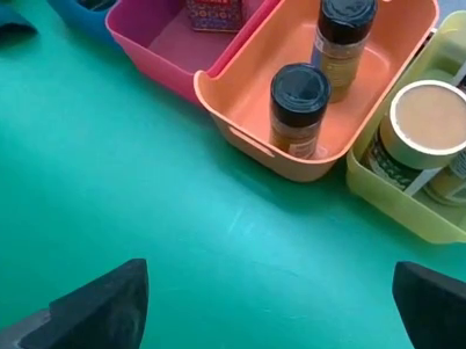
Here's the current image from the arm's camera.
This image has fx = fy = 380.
Would the left-right distance between the lid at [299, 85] and the tan-lidded spice jar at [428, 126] start shrinking if the lid rolled toward the right of the picture?
1) yes
2) no
Answer: 1
Measuring the gap starting at the tan-lidded spice jar and ending at the gripper, which direction would the ruler point, from the camera's view, left or right?
1) right
2) left
Answer: 2
